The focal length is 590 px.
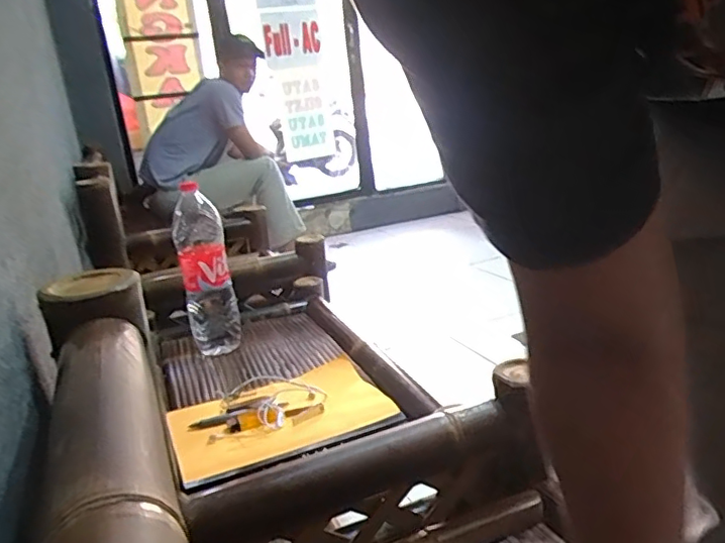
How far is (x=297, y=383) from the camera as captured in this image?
903 mm

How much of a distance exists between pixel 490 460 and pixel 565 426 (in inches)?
16.47

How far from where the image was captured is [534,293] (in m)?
0.334

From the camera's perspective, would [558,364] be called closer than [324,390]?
Yes

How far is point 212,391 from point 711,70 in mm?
914

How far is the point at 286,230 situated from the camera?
8.623ft

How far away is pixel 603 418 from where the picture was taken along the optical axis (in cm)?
31.9

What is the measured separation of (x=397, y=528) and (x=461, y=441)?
0.189 metres

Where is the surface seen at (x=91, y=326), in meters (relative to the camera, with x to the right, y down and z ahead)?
(-0.201, 0.041, 0.436)

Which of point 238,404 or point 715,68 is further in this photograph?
point 238,404

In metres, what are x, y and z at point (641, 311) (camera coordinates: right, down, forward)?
(0.151, 0.022, 0.318)

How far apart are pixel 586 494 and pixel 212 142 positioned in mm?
2674

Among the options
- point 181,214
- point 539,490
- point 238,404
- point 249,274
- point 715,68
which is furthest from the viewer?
point 249,274

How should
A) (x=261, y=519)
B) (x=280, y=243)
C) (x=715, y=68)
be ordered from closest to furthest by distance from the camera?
(x=715, y=68) → (x=261, y=519) → (x=280, y=243)

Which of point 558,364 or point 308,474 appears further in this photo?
point 308,474

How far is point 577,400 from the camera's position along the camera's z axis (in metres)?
0.319

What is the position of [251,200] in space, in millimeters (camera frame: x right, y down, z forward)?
(-484, -312, 2581)

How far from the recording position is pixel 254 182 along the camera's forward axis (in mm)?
2597

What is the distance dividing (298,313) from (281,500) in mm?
715

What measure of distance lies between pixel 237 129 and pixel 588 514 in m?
2.629

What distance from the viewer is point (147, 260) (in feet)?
5.384

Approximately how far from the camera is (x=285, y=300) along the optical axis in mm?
1310

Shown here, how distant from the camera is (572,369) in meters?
0.319
